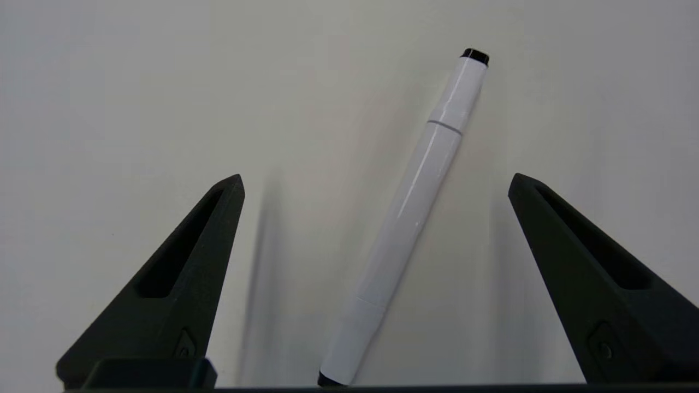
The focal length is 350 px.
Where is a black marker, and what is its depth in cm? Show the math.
Position in the image: (415, 208)
Edge pixels: (389, 209), (424, 225)
Span in pixels = √((424 − 389)² + (225 − 209)²) = 38 px
Actual span ≈ 1.6 cm
Depth = focal length × actual span ÷ span in pixels = 350 × 1.6 ÷ 38 = 14.7 cm
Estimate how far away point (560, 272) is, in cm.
9.2
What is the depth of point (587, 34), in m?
0.160
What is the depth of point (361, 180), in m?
0.160
